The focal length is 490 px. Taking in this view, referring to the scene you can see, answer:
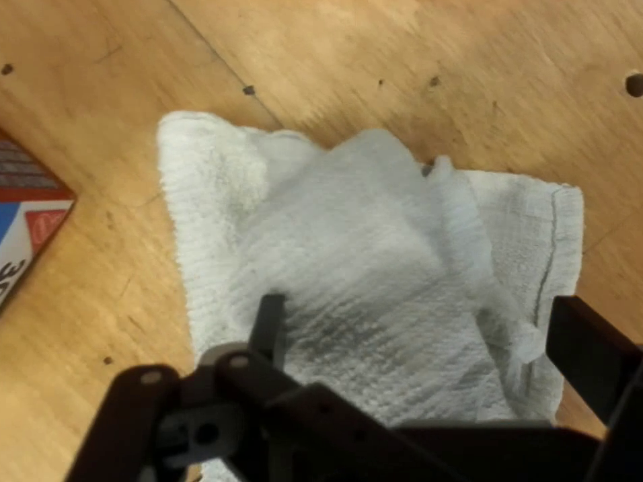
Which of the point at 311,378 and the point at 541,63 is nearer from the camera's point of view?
the point at 311,378

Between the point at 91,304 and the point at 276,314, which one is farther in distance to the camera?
the point at 91,304

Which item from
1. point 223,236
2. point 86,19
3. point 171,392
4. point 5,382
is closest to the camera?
point 171,392

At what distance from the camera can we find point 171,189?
205 mm

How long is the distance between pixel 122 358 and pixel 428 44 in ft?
0.666

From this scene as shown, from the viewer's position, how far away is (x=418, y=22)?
20.9cm

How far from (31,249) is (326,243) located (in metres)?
0.143

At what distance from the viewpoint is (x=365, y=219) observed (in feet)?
0.575

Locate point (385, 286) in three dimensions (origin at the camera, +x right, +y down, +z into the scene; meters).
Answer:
(0.022, 0.015, 0.168)

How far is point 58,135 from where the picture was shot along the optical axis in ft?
0.764

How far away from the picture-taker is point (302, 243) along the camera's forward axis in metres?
0.175

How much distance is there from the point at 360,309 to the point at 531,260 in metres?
0.093

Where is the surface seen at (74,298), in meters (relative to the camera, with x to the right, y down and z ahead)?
(-0.120, 0.028, 0.241)

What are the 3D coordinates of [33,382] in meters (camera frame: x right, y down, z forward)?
(-0.144, 0.071, 0.248)

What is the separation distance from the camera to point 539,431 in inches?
3.69

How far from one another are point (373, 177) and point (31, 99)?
0.551ft

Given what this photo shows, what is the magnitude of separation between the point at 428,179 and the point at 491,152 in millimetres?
32

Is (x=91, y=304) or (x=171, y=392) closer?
(x=171, y=392)

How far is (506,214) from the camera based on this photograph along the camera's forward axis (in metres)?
0.213

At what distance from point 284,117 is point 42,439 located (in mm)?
202

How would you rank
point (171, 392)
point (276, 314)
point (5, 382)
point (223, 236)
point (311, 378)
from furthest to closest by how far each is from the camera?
point (5, 382), point (223, 236), point (311, 378), point (276, 314), point (171, 392)

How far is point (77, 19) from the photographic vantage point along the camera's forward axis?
0.226 m

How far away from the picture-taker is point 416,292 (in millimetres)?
168
